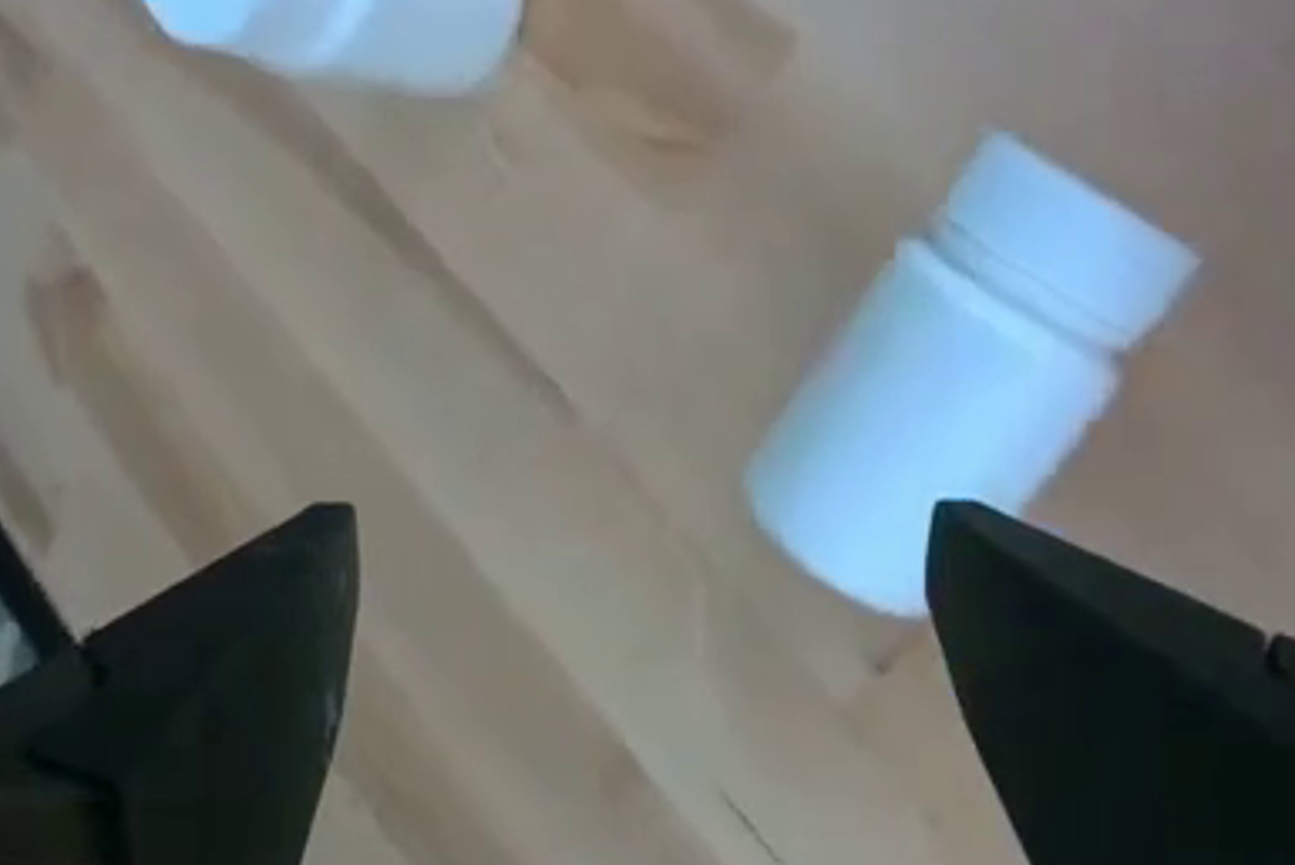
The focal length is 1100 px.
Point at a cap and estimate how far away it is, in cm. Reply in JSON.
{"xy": [1037, 233], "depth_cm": 15.3}
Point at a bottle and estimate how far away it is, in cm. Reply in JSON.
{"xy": [956, 392], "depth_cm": 15.9}
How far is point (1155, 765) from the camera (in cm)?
7.4
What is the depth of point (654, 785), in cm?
23.7
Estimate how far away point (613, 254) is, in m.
0.23
